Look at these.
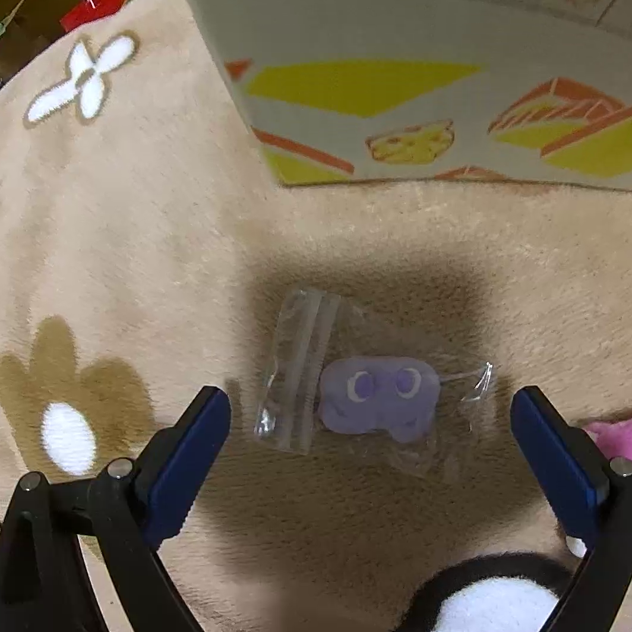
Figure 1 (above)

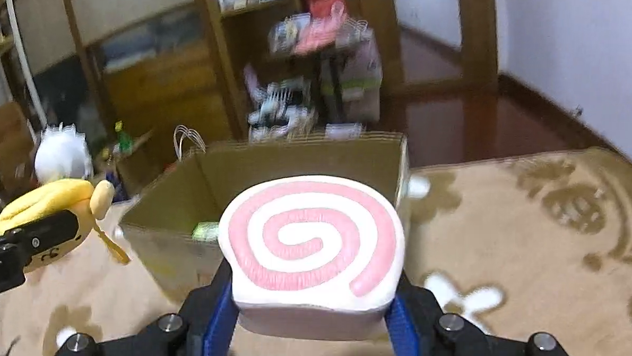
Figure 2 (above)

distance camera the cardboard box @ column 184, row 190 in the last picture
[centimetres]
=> 35.6 centimeters
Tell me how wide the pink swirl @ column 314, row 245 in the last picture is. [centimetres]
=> 6.3 centimeters
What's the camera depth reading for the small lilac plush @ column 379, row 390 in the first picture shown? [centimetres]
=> 11.5 centimeters
